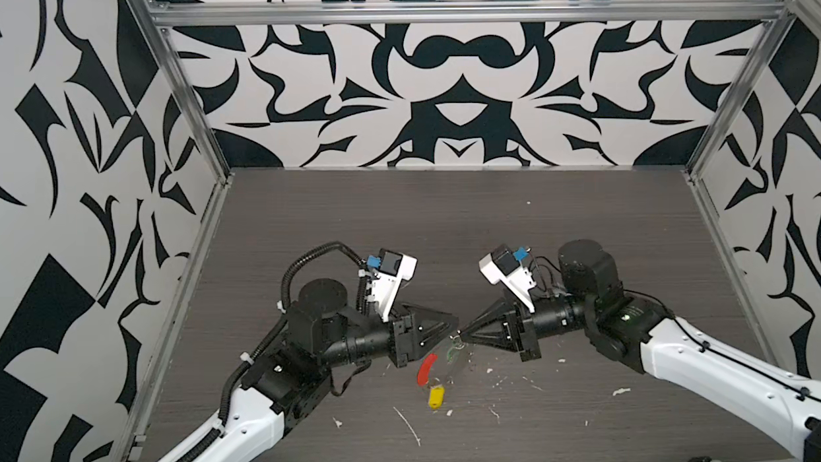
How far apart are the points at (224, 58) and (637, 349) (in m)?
0.95
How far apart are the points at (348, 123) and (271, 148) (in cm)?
21.2
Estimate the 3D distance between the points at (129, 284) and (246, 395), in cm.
52.3
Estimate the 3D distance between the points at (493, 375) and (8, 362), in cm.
71.2
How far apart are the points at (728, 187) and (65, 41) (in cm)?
128.8
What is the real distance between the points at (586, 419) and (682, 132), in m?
0.73
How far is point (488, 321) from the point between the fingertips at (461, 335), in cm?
4.9
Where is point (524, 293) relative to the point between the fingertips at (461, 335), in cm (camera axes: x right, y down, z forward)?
8.4, -6.3, -2.3
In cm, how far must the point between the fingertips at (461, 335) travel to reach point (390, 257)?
15.6
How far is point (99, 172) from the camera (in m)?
0.84
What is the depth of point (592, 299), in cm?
62.0
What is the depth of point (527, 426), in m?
0.85
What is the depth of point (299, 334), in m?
0.57
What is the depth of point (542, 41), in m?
1.02
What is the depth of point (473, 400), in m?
0.88
